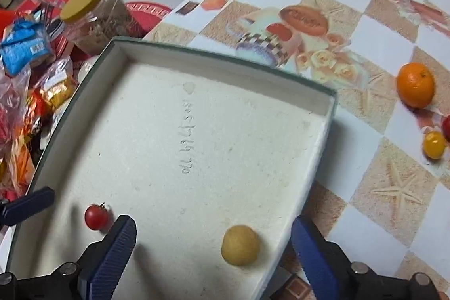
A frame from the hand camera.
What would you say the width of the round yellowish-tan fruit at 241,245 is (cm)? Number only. 2.6
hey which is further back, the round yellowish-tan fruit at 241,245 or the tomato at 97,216 tomato
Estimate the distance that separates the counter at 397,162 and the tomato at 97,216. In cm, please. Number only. 24.1
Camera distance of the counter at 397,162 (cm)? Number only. 15.1
